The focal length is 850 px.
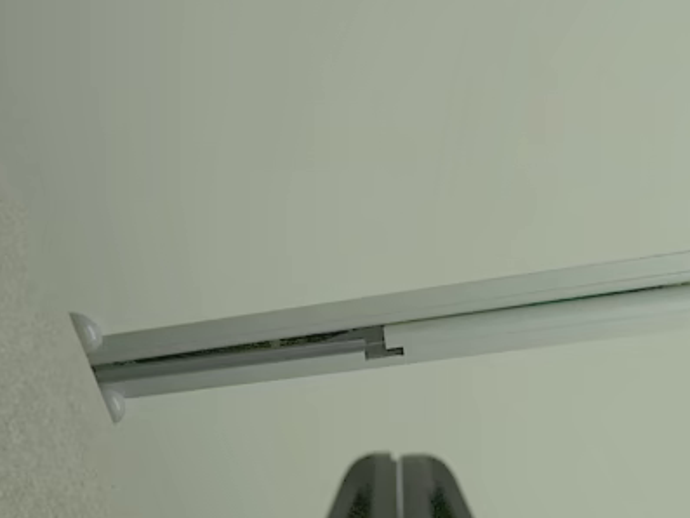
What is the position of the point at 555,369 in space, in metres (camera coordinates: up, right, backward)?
(-0.101, 0.196, -0.776)

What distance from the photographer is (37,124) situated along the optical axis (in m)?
0.718

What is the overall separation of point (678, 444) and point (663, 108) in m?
0.325

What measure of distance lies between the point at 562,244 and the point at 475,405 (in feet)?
0.566

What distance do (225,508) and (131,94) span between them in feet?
1.311

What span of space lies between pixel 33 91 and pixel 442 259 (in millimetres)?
349

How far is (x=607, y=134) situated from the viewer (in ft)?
2.306

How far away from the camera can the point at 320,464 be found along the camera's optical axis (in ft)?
2.685

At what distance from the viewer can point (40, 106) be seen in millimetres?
713

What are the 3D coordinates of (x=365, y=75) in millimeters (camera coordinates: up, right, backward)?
(139, 18, -695)

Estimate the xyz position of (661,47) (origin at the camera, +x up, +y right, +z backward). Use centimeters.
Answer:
(16.2, 24.6, -67.9)

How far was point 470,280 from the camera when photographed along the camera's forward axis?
0.751 metres

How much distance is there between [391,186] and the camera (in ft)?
2.380

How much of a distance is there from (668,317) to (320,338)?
0.317 metres

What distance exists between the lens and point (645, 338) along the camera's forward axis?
2.506ft

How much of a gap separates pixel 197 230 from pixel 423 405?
0.258 m

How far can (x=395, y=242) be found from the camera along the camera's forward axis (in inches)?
29.21

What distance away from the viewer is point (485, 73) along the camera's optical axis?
27.24 inches
